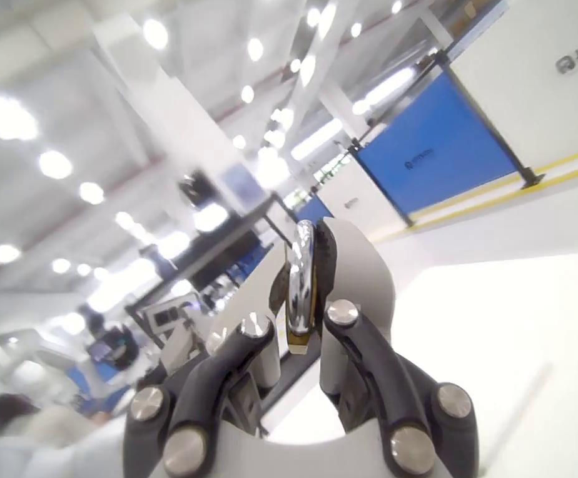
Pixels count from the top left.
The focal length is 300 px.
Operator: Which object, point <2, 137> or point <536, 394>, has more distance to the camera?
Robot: Point <2, 137> sits farther back.
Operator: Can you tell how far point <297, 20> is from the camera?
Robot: Roughly 4.52 meters.
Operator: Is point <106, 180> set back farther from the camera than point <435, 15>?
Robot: No.
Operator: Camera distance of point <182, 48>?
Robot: Roughly 3.76 meters from the viewpoint.
